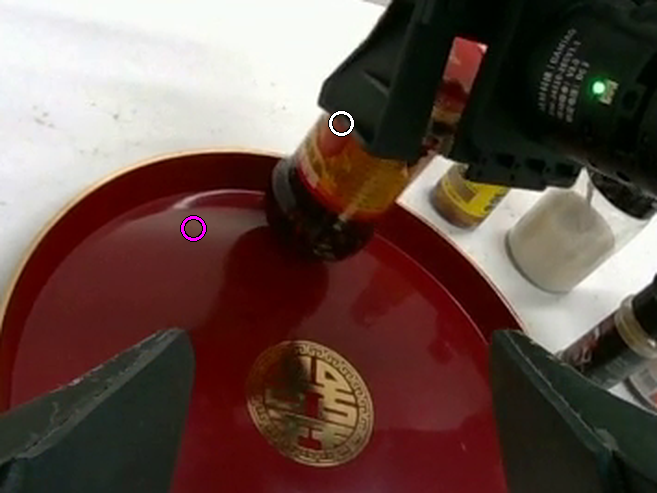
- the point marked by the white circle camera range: 314 mm.
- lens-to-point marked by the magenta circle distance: 406 mm.
